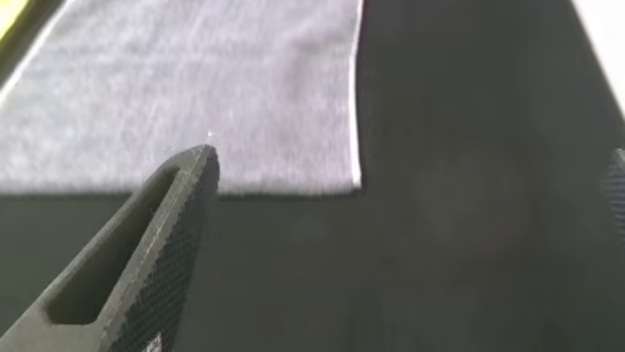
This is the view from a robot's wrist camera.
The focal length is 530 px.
What's the camera's distance to pixel <391, 170>? Report lengths in cm. Just the number.
42.1
What's the camera's distance to pixel <588, 105>? Report lengths in cm. Just the number.
45.5
What's the camera's distance to pixel <540, 7>? Report lengths in cm. Just the number.
56.0
What's the camera's distance to pixel <440, 238>? Report lengths in cm. Just the number.
37.5
What's the camera's distance to pixel <154, 301>? Report lengths in cm. Just the number.
9.2
What's the camera's distance to pixel <454, 260>? Report lengths in cm. Just the number.
36.2
